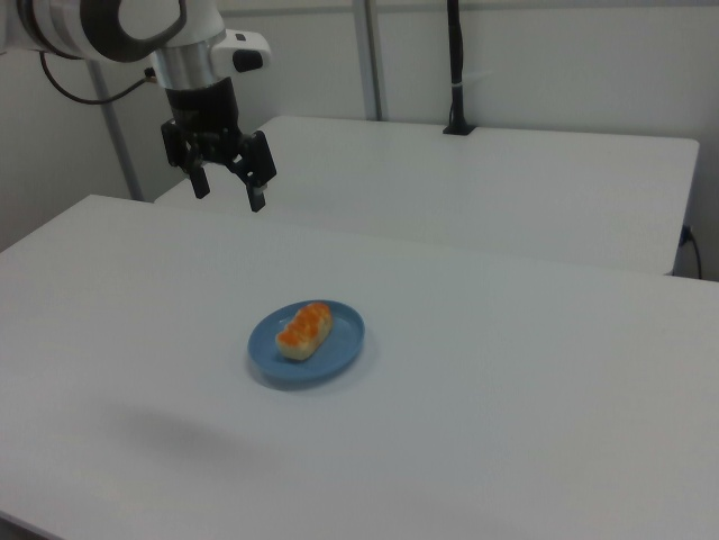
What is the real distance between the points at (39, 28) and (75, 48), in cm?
4.2
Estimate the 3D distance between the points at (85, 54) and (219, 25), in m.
0.150
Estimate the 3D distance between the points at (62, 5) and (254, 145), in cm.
24.4
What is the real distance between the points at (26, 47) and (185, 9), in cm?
16.5
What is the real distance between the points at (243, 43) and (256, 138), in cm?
10.6
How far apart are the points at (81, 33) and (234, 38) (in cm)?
17.9
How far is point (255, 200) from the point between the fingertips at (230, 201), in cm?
5.2
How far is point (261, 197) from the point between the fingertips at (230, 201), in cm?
5.9
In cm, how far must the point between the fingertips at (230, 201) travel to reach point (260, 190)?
6.0
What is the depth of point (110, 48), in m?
0.637
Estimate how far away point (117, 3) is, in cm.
61.6
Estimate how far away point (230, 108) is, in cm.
78.7
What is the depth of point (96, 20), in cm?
61.6
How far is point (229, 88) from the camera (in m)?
0.780
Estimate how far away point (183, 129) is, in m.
0.787
